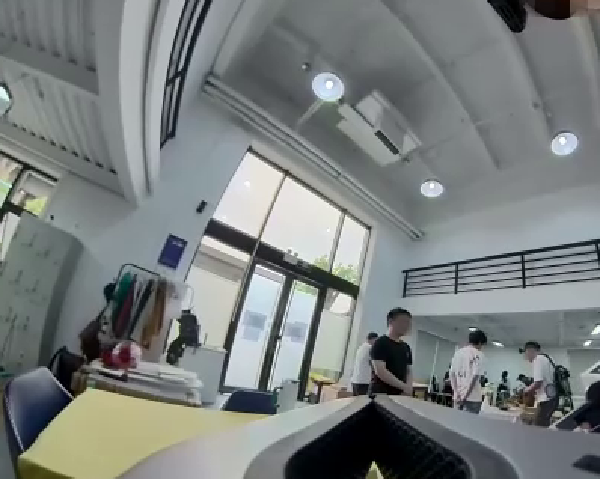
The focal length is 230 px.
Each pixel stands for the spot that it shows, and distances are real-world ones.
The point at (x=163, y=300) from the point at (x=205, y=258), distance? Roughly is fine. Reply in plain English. approx 4 ft
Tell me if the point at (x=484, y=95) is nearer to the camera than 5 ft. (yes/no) no
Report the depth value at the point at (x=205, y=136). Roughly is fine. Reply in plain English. Close to 13 ft.
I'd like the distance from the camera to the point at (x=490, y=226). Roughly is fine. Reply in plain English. Estimated at 13 ft.
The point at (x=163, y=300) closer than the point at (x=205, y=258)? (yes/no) yes
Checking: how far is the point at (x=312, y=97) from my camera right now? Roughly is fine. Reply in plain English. Roughly 15 ft from the viewpoint.
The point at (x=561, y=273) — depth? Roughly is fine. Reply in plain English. Somewhere near 7 ft.
